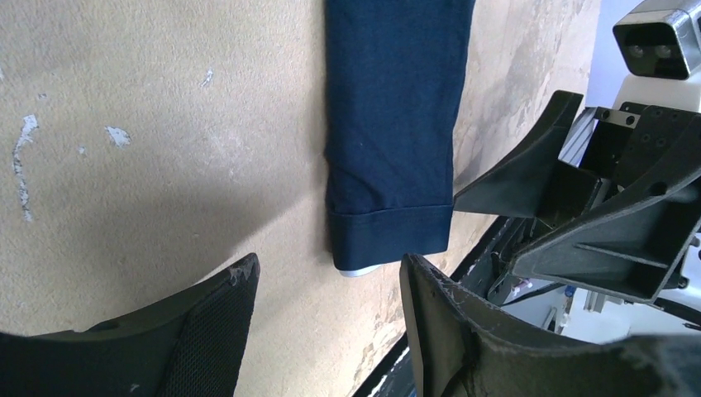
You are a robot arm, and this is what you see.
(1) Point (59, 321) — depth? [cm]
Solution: I'd estimate 11.5 cm.
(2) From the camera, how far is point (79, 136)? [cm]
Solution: Its depth is about 10.7 cm.
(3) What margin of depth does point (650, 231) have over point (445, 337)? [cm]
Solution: Just about 9.7 cm.
